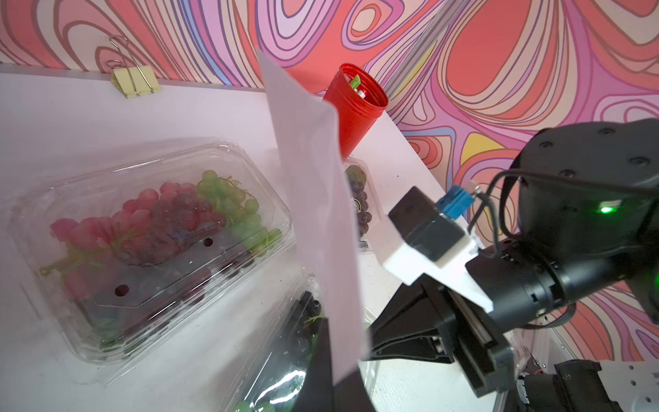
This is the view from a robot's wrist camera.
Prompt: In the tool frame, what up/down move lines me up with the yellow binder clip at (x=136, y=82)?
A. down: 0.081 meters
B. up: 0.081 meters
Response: B

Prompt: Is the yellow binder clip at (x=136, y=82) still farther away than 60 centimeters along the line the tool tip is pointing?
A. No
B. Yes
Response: A

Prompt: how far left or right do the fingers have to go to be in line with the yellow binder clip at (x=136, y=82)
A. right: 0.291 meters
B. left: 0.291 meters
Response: B

